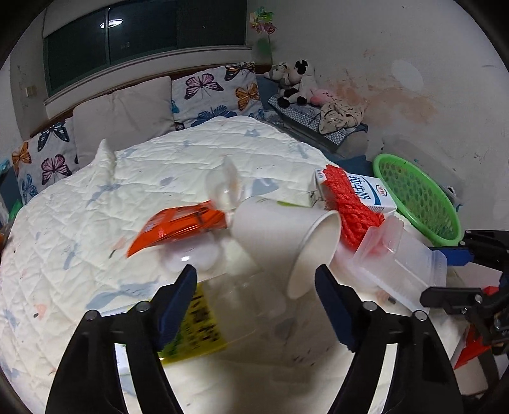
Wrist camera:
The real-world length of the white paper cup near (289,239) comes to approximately 90 millimetres.
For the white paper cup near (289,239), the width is 62 millimetres.
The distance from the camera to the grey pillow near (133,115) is 749 millimetres.
